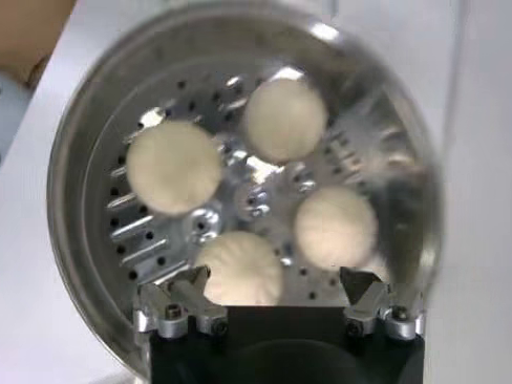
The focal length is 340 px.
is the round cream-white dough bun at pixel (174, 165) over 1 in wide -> Yes
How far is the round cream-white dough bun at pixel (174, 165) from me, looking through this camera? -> The z-distance from the camera to the round cream-white dough bun at pixel (174, 165) is 0.263 m.
